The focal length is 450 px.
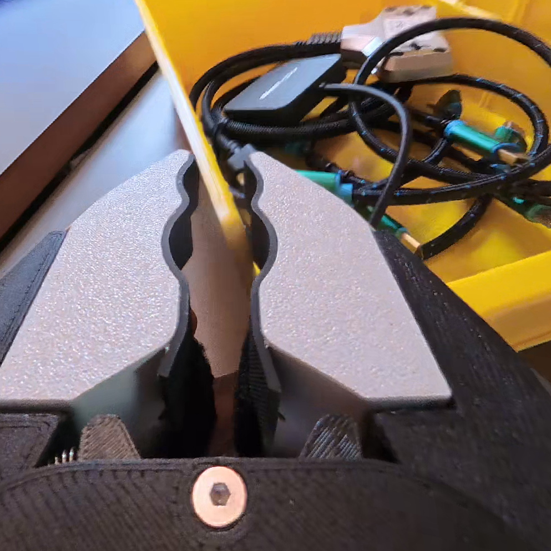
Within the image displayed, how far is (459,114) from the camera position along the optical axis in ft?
0.85

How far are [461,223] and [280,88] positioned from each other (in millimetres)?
125

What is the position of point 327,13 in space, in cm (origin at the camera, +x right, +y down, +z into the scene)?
(4.1, -20.5, 32.3)

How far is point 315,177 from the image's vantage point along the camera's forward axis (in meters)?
0.21

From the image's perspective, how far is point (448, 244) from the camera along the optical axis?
21.7 cm

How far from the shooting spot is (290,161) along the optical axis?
26.1cm

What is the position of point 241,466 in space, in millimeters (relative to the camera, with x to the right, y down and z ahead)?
(-4, 21, 57)

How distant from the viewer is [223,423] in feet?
0.64

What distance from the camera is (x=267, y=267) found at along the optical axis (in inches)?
3.50

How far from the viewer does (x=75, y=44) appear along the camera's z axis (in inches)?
12.68

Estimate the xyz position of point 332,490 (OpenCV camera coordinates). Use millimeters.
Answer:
(6, 23, 56)

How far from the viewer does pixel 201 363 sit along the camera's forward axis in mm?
207

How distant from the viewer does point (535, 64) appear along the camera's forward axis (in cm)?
23.8
